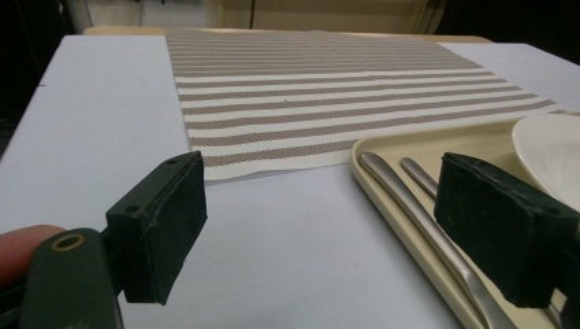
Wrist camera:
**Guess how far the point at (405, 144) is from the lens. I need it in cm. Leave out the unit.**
24.9

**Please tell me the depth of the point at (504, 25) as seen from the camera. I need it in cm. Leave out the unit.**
125.9

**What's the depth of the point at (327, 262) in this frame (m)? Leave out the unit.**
0.161

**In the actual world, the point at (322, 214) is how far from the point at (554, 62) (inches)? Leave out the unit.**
24.0

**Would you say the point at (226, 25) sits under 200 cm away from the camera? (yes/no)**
Yes.

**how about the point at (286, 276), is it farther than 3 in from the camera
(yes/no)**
Yes.

